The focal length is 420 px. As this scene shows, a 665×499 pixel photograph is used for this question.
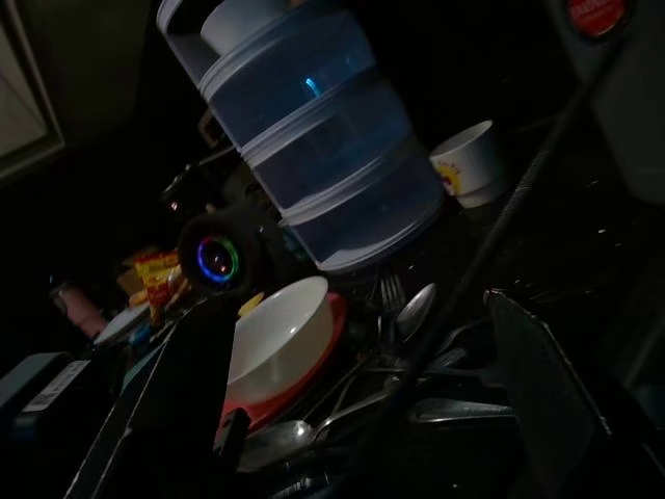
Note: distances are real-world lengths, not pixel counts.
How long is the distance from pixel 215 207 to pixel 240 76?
14.44 inches

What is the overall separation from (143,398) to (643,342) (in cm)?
29.0

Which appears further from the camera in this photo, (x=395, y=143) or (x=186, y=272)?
(x=186, y=272)

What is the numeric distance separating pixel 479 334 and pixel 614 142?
184mm

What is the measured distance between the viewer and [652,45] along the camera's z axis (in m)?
0.255

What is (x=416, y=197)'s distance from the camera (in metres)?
0.563

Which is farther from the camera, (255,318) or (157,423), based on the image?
(255,318)

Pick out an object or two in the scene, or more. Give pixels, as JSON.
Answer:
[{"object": "stick", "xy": [499, 230]}]

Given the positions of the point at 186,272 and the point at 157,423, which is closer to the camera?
the point at 157,423

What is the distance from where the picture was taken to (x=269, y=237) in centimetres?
65.2

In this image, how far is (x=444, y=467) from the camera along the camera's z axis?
0.221 meters

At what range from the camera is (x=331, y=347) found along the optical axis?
366 mm

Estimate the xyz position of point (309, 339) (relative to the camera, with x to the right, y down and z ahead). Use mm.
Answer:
(-20, 85, 346)

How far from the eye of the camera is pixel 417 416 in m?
0.263

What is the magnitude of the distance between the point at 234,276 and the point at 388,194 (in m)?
0.272

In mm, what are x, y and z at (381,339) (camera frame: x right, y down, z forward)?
(43, 88, 358)

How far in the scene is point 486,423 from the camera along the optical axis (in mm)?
231

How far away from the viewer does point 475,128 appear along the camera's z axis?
20.52 inches
